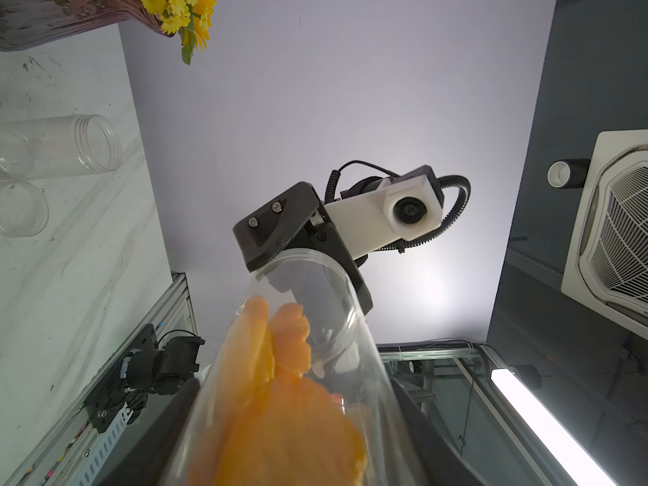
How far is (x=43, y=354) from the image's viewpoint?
0.327 metres

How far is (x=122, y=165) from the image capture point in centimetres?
51.2

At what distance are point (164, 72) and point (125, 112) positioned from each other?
0.476 feet

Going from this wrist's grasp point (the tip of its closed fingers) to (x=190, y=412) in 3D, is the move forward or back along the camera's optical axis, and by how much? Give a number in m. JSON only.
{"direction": "back", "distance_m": 0.017}

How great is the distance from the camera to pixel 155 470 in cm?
6.1

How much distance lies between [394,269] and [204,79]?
68.7cm

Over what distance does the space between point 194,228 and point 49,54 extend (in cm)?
44.0

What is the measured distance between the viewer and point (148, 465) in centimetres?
5.9

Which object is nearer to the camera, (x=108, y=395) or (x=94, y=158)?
(x=94, y=158)

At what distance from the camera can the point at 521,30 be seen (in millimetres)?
656

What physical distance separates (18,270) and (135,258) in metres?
0.243

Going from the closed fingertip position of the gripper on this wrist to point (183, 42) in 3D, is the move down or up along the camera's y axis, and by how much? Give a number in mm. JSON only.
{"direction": "up", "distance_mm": 274}

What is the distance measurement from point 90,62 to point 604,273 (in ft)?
8.028

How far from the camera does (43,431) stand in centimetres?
32.1

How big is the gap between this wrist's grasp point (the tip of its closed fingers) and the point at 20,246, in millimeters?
428

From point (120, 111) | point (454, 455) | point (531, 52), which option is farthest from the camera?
point (531, 52)

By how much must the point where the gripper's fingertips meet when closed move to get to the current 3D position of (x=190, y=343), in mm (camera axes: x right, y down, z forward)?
(-247, 132, 405)

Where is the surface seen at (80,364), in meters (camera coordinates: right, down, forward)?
(-0.380, 0.178, 0.387)

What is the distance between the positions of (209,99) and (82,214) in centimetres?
38.2

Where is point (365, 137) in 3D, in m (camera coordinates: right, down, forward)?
(0.099, -0.249, 0.701)

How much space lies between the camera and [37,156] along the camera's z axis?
0.915 feet

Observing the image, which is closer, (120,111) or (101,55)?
(101,55)

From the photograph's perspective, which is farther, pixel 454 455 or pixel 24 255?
pixel 24 255

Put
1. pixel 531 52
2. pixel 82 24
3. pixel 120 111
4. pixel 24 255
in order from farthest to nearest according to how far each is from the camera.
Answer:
1. pixel 531 52
2. pixel 120 111
3. pixel 24 255
4. pixel 82 24

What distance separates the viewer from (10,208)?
0.292 m

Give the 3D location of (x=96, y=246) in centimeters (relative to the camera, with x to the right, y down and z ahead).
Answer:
(-39.6, 0.7, 43.3)

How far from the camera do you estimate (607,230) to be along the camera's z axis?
1.714 metres
